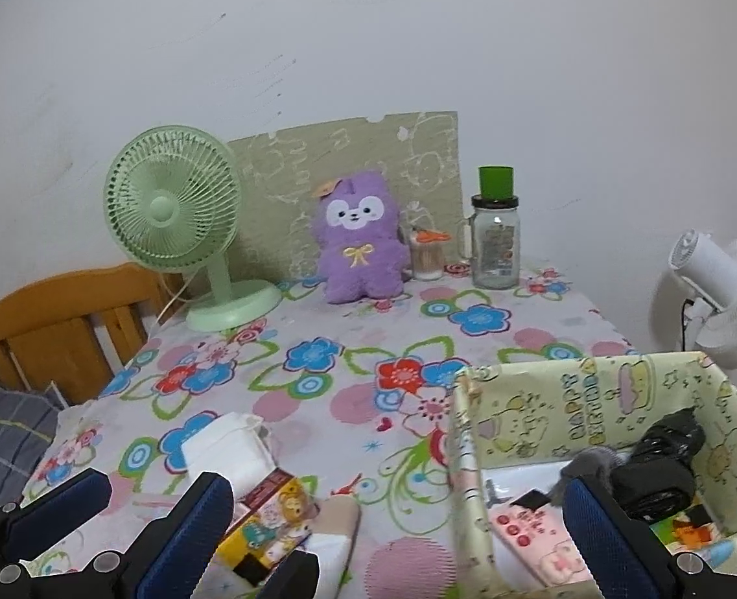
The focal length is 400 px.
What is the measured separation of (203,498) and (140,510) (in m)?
0.278

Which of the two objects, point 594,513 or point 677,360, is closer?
point 594,513

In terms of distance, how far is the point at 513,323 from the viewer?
0.491 metres

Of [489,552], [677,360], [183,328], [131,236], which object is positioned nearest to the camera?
[489,552]

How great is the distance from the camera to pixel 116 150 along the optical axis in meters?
0.659

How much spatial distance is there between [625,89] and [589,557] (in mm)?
812

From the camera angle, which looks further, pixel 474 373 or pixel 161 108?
pixel 161 108

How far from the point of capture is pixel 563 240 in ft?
2.304

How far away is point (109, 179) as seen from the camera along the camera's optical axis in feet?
1.538

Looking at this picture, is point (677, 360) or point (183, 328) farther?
point (183, 328)

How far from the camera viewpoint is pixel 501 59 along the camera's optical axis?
1.916 feet

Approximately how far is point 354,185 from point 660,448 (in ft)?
1.920

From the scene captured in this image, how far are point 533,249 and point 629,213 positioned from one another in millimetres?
228

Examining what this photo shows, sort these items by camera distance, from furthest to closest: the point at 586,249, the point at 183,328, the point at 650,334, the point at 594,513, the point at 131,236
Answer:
the point at 650,334 > the point at 586,249 > the point at 183,328 > the point at 131,236 > the point at 594,513

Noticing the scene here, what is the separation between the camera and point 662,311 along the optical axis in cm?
73.8

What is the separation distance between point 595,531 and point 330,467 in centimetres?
26.1

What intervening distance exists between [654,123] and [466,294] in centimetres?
54.4

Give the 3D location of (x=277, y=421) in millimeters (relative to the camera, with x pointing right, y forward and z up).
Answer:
(-90, 371, -117)

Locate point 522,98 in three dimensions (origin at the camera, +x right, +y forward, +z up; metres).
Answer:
(0.259, 0.609, 0.367)

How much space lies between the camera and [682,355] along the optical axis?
0.718ft

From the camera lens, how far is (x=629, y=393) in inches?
8.96

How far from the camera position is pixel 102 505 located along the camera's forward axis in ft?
0.413

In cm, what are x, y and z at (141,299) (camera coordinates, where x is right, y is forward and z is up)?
(-47.5, 74.3, 1.7)
